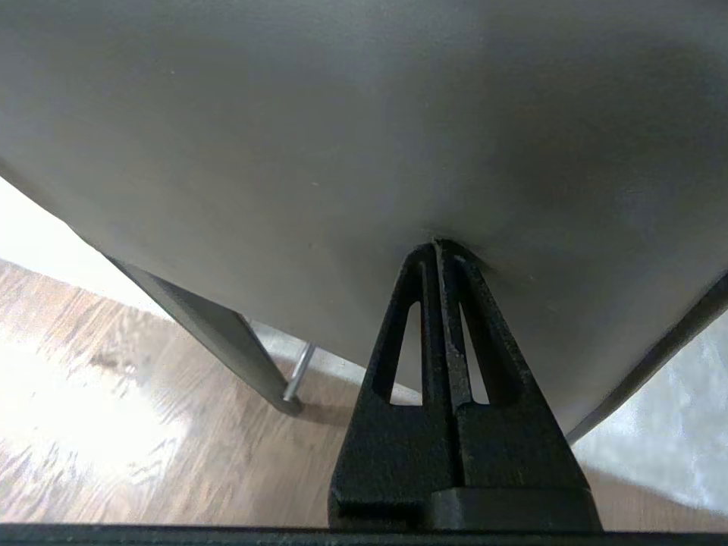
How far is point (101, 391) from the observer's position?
0.952 meters

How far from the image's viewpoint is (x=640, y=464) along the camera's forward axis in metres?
0.730

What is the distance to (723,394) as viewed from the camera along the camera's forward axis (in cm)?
75.4

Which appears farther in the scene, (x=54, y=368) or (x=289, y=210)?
(x=54, y=368)

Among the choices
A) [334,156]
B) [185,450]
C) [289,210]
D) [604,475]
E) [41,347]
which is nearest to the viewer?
[334,156]

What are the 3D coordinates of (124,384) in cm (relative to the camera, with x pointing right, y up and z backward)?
(-44.7, -21.0, -95.0)

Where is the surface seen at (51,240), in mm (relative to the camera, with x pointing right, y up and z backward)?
(-704, 73, -1158)

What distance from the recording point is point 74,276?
109.7cm

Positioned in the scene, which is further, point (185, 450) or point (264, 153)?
point (185, 450)

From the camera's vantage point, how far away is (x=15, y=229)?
3.921 ft

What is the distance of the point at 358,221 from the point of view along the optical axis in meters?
0.163

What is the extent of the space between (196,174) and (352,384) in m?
0.728

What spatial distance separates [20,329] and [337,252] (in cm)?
111.9

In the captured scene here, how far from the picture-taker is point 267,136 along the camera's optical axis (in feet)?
0.480

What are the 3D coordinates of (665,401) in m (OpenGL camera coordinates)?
(0.491, -0.209, -0.766)

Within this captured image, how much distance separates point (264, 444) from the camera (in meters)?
0.851

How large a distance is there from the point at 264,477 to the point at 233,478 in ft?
0.174

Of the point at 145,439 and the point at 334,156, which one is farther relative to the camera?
the point at 145,439

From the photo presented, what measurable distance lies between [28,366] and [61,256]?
252 mm

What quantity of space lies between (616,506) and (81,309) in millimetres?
1054

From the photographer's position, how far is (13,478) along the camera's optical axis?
0.904 metres

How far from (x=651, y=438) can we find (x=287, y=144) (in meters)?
0.821

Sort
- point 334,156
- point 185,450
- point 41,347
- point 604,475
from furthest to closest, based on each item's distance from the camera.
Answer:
point 41,347, point 185,450, point 604,475, point 334,156
